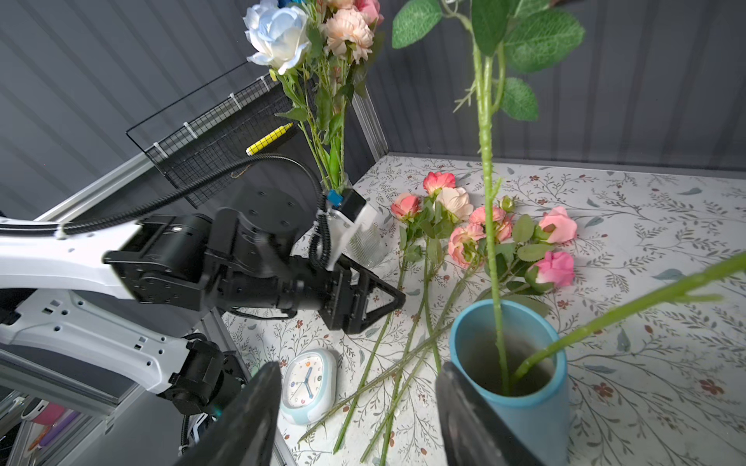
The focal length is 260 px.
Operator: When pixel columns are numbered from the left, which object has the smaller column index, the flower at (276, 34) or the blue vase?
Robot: the flower
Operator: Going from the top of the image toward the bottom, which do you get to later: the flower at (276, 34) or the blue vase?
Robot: the blue vase
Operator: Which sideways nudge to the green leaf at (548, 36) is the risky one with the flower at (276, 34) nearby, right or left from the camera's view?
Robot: left
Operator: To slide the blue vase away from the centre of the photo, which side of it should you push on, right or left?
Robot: left
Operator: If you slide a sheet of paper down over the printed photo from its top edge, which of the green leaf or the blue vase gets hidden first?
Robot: the green leaf
